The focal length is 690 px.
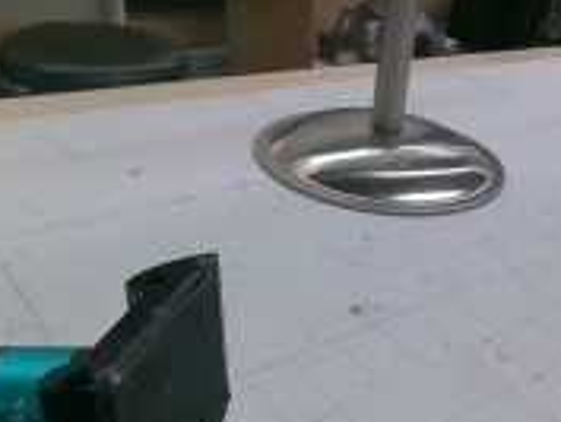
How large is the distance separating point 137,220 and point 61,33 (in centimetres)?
113.8

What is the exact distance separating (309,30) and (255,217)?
2.177 meters

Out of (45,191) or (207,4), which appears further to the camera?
(207,4)

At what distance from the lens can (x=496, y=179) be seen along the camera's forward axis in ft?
1.290

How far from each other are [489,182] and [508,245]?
6.8cm

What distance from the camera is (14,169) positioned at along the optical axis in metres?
0.368

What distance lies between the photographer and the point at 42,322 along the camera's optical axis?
25.8 cm

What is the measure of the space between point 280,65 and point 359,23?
47.9 centimetres

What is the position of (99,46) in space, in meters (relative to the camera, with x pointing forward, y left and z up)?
(1.311, 0.313, 0.290)

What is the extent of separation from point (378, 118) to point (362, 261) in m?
0.119

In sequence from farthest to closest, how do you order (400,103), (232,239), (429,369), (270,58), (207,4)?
(207,4) > (270,58) > (400,103) > (232,239) > (429,369)

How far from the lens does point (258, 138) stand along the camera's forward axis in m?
0.421

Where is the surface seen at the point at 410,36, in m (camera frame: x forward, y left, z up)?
(0.376, -0.071, 0.094)

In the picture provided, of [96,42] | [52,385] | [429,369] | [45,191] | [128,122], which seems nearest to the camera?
[52,385]

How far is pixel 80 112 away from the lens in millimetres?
447

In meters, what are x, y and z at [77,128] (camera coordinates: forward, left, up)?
(0.422, 0.114, 0.046)

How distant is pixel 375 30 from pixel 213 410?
2740 mm

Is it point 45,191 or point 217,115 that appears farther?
point 217,115

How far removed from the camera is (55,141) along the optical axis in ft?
1.324

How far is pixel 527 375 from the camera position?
9.43 inches

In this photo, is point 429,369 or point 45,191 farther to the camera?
point 45,191

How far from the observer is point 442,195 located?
362 mm

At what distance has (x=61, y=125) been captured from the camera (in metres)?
0.423
